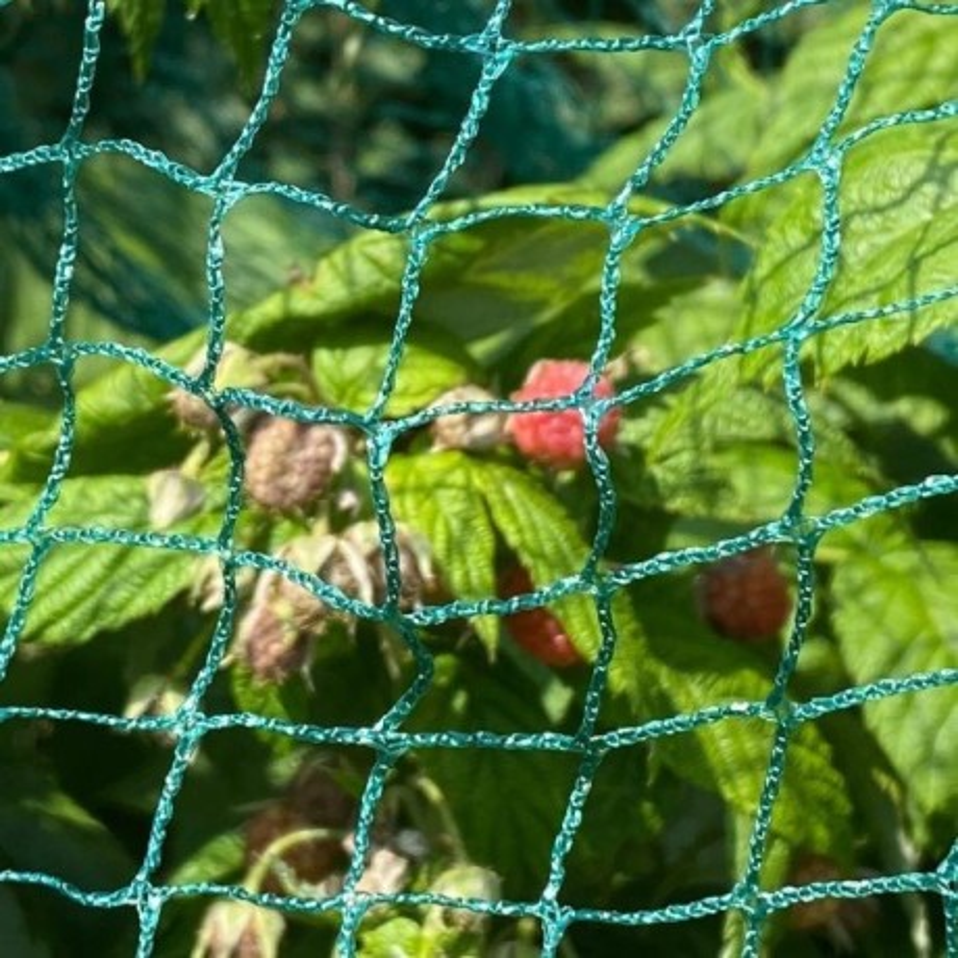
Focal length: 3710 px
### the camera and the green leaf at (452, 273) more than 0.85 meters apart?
no

